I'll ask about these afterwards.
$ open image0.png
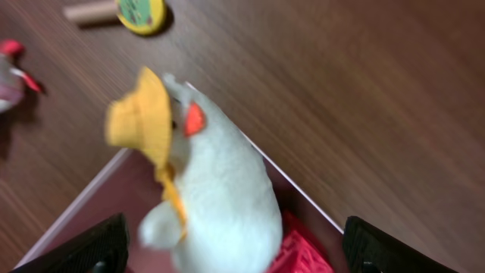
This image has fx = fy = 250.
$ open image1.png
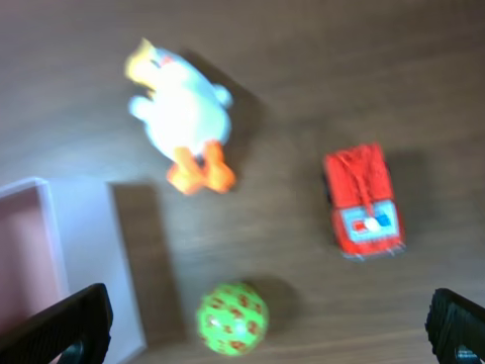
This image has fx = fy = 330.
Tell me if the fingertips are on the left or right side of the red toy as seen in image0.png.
right
